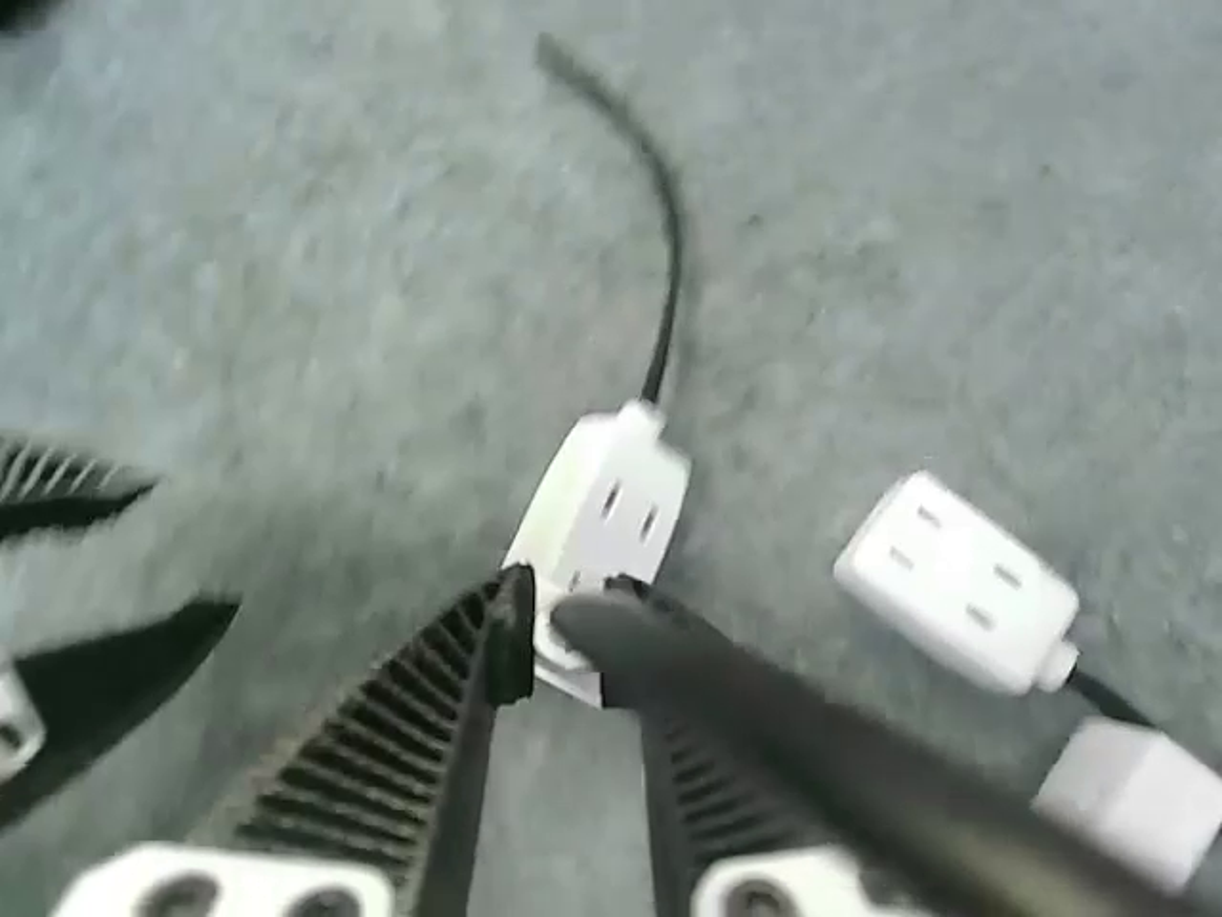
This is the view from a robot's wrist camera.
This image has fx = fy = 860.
* **range to the corded socket near (608,512):** 194 millimeters
* **the slotted socket near (946,583) real width:** 34 millimeters
* **true length of the slotted socket near (946,583):** 57 millimeters
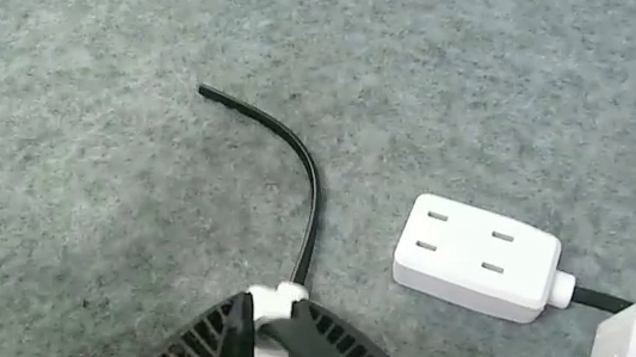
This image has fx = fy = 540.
* **range to the flat white outlet strip:** 173 millimeters
* **the flat white outlet strip real width:** 32 millimeters
* **true length of the flat white outlet strip:** 57 millimeters
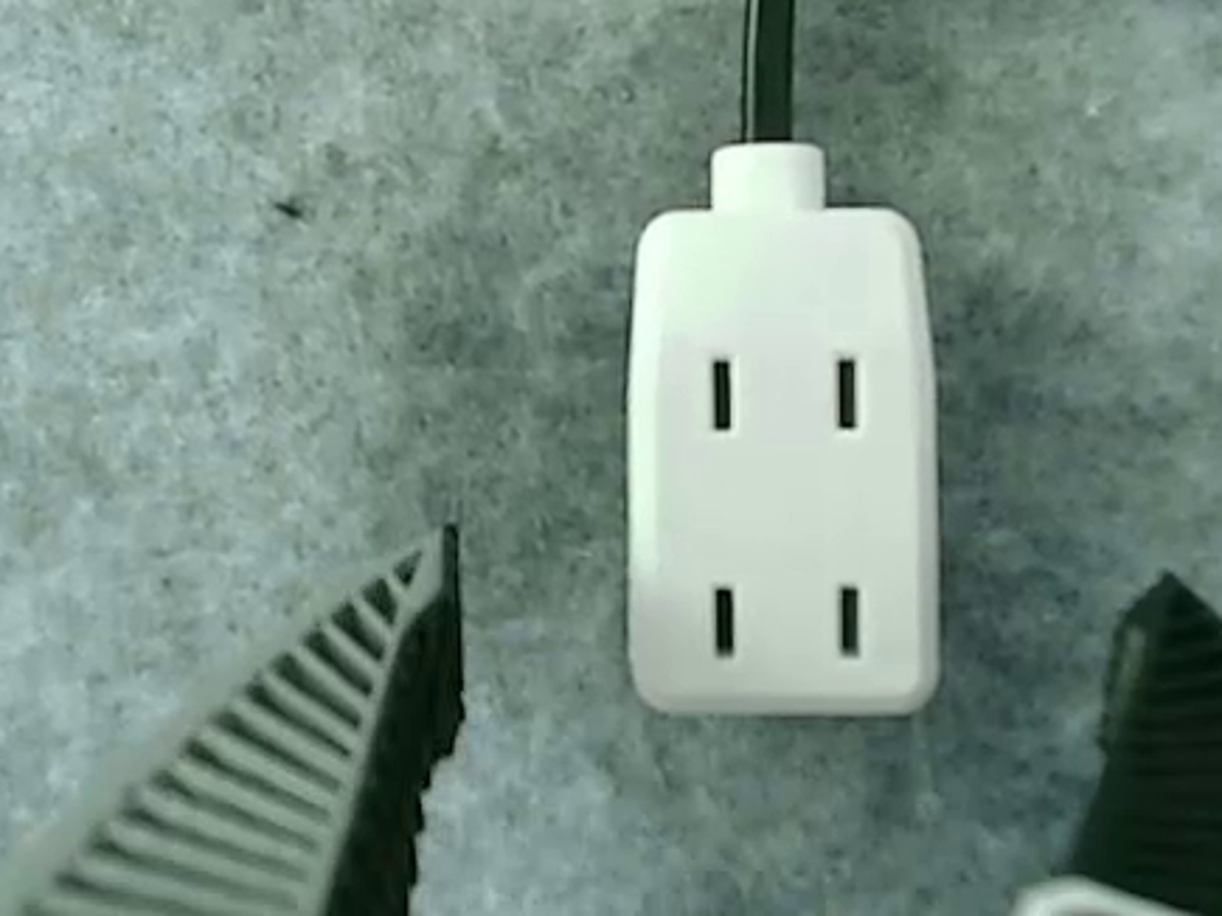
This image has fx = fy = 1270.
* **range to the white outlet block:** 114 millimeters
* **the white outlet block real width:** 27 millimeters
* **true length of the white outlet block:** 52 millimeters
